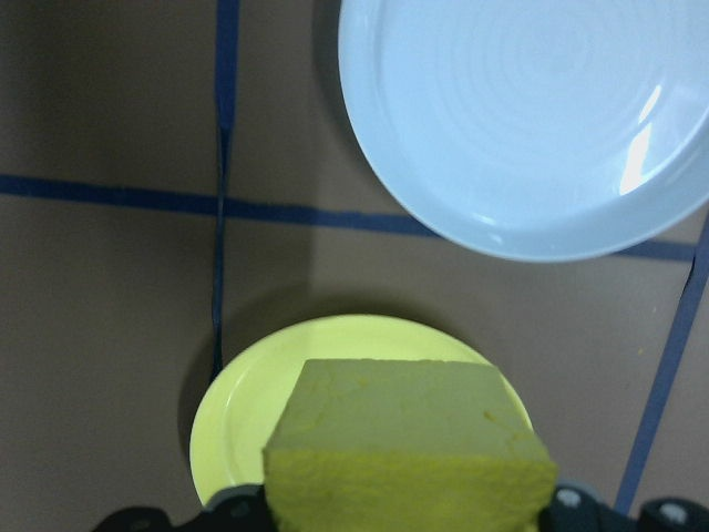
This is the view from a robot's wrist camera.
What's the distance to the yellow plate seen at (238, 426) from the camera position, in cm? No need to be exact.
Roughly 29 cm.
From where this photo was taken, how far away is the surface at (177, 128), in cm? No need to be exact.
I'd estimate 25 cm.
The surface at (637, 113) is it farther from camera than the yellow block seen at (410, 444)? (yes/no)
Yes
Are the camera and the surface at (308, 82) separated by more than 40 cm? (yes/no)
No
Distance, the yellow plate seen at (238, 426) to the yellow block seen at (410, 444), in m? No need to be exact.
Approximately 0.20 m.
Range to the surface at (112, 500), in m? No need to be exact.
Somewhere near 0.32 m.
